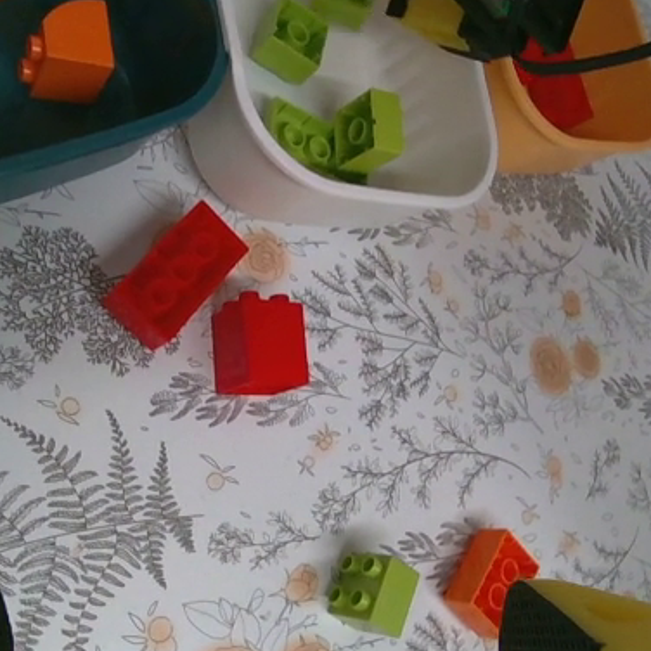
Operator: Moving the orange lego located at (68, 66) toward the light green lego located at (291, 37): is that a move to the left or to the right in this view?
Robot: right
Operator: If the white container located at (445, 167) moves to the left, does it get farther from the gripper? (yes/no)
Robot: no
Operator: As seen in the frame, should the white container located at (445, 167) be carried up or down to reach the orange lego located at (68, 66)?
Robot: up
Operator: To get to the white container located at (445, 167), what vertical direction in the photo does the light green lego located at (291, 37) need to move in?
Robot: down
